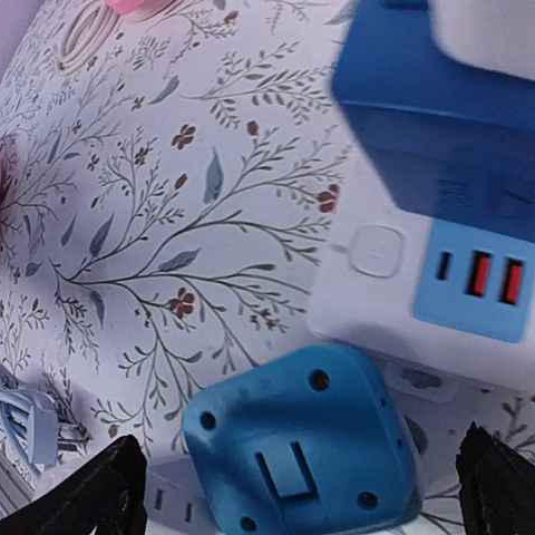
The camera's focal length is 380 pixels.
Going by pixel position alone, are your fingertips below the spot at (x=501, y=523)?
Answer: no
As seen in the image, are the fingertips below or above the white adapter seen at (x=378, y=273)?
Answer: below
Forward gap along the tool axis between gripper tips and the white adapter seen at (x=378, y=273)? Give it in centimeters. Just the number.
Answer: 3.7
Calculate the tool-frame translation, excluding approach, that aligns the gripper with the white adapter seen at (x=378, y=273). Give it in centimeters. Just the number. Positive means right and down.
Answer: 2.3, -3.8
